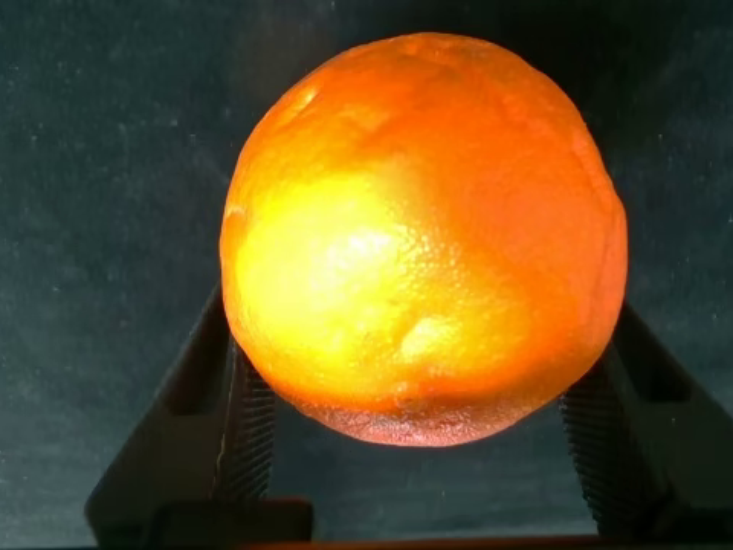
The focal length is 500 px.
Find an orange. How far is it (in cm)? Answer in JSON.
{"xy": [425, 236], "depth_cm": 6.1}
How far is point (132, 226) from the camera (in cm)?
12.7
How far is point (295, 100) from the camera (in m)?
0.076
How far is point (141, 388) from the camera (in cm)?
16.9
